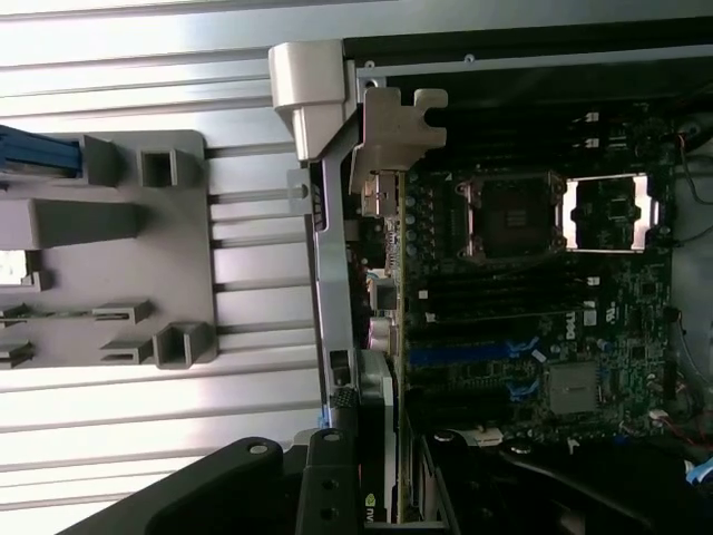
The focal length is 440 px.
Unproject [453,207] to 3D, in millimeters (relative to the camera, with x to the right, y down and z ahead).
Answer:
(84, -55, 374)

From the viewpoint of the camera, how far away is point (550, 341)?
1.299 ft

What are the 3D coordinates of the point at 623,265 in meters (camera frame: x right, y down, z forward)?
(0.239, -0.006, 0.389)

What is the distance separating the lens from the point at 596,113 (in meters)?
0.355

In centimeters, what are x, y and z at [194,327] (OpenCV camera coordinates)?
(-14.0, 4.7, 38.1)

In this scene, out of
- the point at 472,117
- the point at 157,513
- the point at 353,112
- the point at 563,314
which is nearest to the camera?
the point at 157,513

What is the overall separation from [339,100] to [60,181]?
0.255 metres

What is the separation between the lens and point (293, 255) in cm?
39.6

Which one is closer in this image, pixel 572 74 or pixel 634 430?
pixel 572 74

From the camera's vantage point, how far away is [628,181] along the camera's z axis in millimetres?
375

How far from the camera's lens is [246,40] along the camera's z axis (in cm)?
36.9

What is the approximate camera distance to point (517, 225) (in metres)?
0.377

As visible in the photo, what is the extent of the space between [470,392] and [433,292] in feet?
0.338

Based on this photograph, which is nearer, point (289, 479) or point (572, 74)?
point (289, 479)

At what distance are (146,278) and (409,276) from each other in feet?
0.770

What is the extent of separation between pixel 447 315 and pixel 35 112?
0.396 m

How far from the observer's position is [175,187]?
1.252 feet

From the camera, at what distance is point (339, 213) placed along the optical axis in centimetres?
24.1

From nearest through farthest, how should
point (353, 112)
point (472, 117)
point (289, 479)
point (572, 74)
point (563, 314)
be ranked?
point (289, 479)
point (353, 112)
point (572, 74)
point (472, 117)
point (563, 314)

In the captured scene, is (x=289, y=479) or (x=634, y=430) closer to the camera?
(x=289, y=479)

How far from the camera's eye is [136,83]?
1.223 ft

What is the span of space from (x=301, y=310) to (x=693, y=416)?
1.261ft

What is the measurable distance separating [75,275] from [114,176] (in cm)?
9.7
